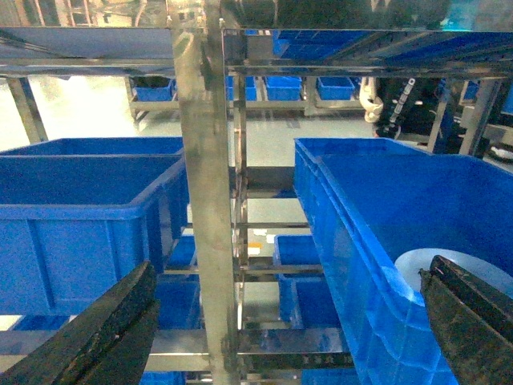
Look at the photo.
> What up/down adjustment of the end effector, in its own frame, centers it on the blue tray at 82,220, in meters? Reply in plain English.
For the arm to point straight at the blue tray at 82,220, its up/down shift in the gripper's own frame is 0.162 m down.
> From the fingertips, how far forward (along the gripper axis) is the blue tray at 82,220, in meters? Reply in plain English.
The gripper's remaining advance to be level with the blue tray at 82,220 is 0.270 m.
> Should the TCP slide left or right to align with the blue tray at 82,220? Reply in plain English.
Compared with the jaws, the blue tray at 82,220 is off to the left.
